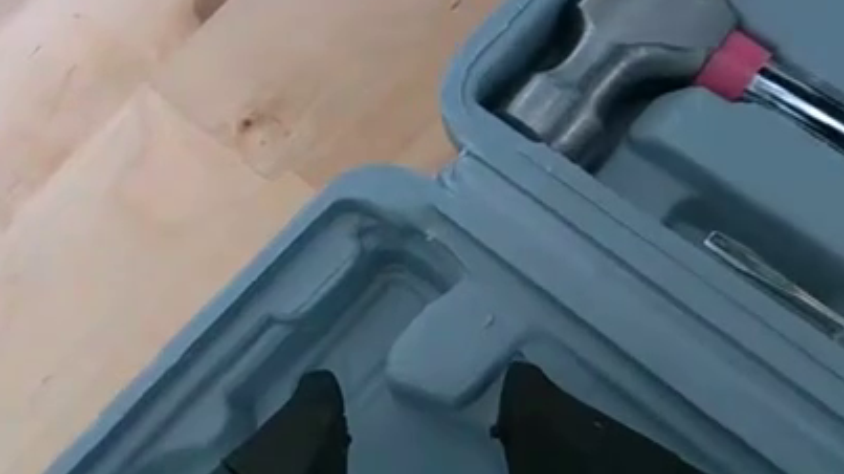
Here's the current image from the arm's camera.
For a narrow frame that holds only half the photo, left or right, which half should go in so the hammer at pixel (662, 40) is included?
right
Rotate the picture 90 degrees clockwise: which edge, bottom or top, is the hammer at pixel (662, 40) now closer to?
bottom
